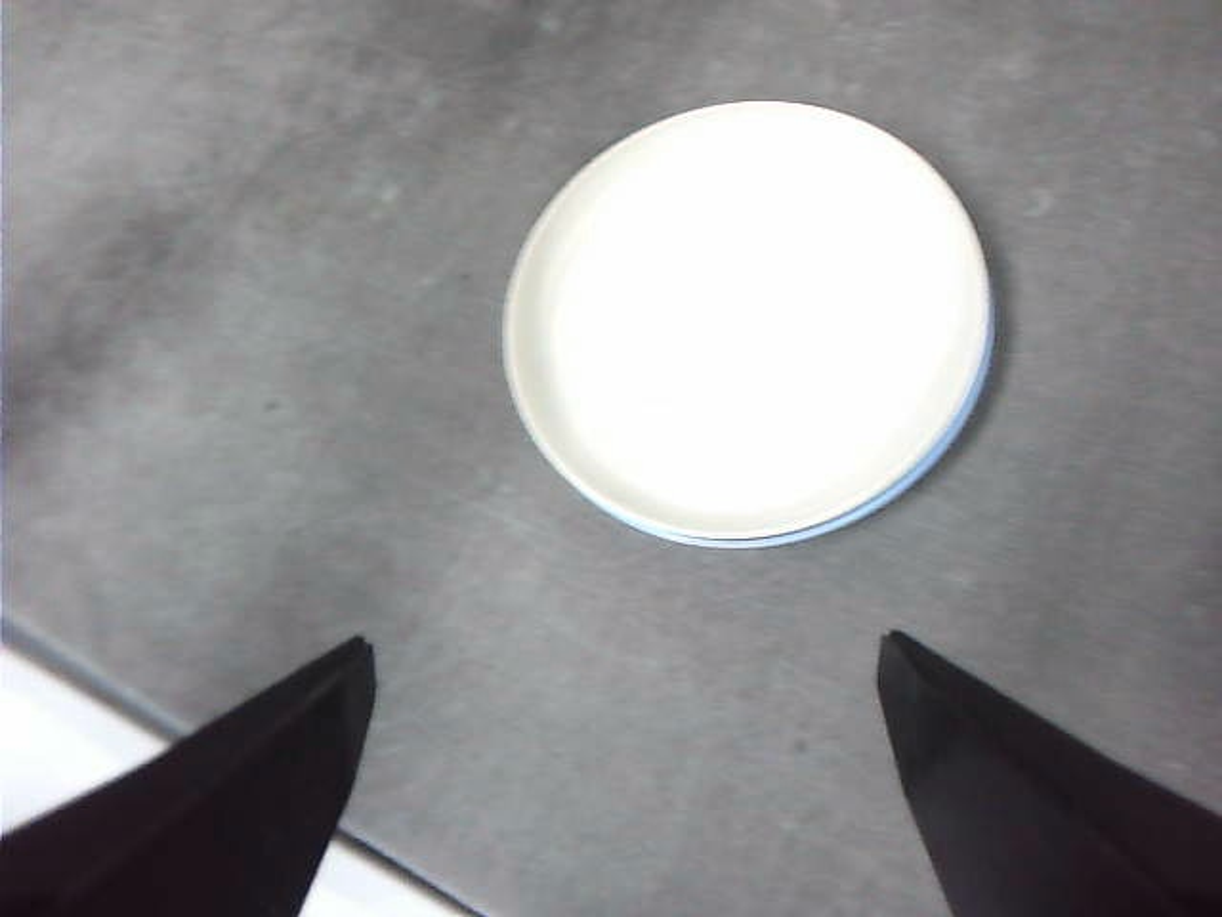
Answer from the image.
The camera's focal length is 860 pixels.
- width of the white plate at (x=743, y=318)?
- 216 millimetres
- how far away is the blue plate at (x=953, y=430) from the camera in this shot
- 341 millimetres
